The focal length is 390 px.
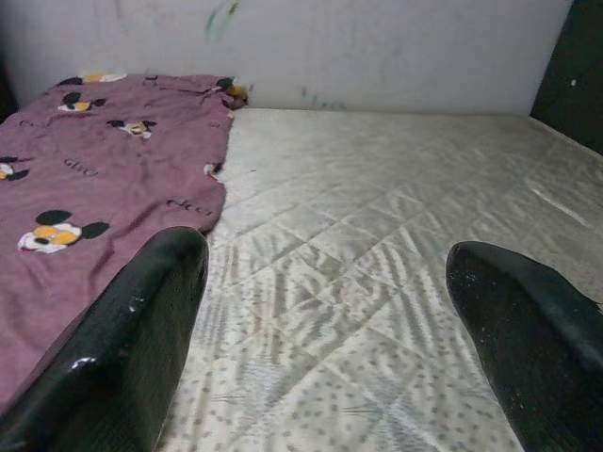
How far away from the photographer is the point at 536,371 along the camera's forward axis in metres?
0.067

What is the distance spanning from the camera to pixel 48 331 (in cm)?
47.6

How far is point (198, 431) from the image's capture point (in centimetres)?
40.7

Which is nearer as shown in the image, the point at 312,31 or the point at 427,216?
the point at 427,216

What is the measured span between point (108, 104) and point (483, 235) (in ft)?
3.453

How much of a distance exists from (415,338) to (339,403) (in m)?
0.147

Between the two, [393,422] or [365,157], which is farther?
[365,157]

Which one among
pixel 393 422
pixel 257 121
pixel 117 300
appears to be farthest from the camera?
pixel 257 121

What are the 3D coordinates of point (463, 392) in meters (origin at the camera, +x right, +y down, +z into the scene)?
(0.190, 0.197, 0.457)

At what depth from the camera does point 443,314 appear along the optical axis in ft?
1.836

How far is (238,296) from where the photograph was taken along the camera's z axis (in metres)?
0.572

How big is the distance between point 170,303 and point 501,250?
2.87 inches

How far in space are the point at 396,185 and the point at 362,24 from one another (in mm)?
633

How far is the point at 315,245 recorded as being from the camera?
68.5cm

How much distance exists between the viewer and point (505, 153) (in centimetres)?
109.3

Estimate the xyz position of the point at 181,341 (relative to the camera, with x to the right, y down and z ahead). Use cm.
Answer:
(-2.7, 2.6, 8.6)

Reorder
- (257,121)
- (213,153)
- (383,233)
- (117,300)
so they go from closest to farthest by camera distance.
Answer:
(117,300) → (383,233) → (213,153) → (257,121)

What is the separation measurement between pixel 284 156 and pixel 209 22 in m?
0.552

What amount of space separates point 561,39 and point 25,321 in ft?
5.190

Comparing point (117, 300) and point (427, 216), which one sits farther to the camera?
point (427, 216)

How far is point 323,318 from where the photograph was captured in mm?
545

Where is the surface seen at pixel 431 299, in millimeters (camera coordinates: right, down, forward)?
(194, 111, 585)

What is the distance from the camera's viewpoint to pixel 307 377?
18.34 inches
